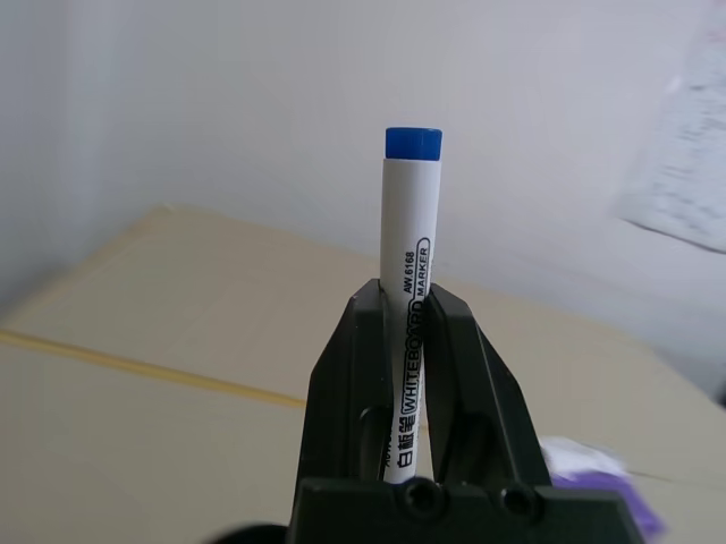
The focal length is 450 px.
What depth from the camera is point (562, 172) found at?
107.6cm

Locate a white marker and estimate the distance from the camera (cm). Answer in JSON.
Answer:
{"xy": [406, 317], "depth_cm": 11.9}

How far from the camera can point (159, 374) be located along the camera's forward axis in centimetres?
44.5

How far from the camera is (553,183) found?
1082 mm

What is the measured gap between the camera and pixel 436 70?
96.4cm

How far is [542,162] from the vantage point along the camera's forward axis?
1062 mm

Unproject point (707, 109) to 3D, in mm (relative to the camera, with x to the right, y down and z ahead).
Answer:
(833, -401, 1072)

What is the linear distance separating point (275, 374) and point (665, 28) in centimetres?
113.6

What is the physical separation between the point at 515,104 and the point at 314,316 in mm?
703

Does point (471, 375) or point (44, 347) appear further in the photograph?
point (44, 347)

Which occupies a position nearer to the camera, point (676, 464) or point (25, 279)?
point (676, 464)

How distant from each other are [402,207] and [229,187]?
0.962m

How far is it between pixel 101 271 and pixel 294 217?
1.662 feet

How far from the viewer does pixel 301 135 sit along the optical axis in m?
0.975

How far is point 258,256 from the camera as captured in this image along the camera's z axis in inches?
31.45

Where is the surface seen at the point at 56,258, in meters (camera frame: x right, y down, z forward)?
(-0.706, -0.036, 1.022)

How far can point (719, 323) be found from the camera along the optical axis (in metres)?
1.320
